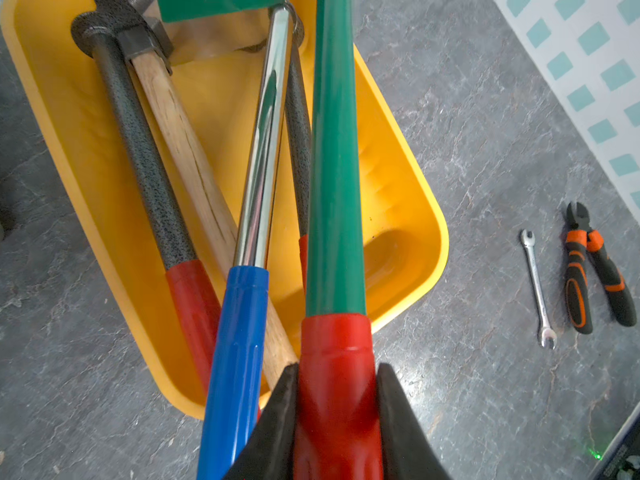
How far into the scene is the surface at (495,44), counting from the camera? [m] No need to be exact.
0.38 m.

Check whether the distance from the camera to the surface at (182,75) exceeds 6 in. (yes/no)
yes

